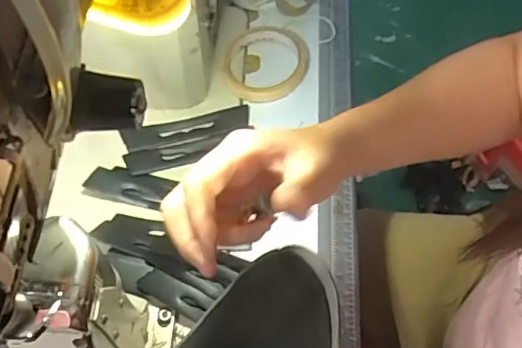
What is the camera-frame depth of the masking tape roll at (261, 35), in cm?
55.6
